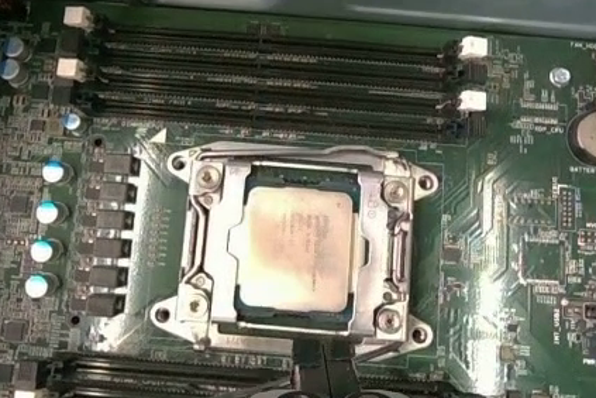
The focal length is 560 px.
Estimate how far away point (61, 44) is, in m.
0.204
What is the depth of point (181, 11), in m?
0.224
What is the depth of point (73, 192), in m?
0.211
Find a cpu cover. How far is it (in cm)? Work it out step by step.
Location: (205, 229)
Endpoints: (183, 243), (410, 251)
Span in pixels = √((410 - 183)² + (251 - 243)²) = 227 px
Physical span ≈ 8.3 cm
Distance from the camera = focal length × physical span / span in pixels = 560 × 8.3 / 227 = 20.5 cm
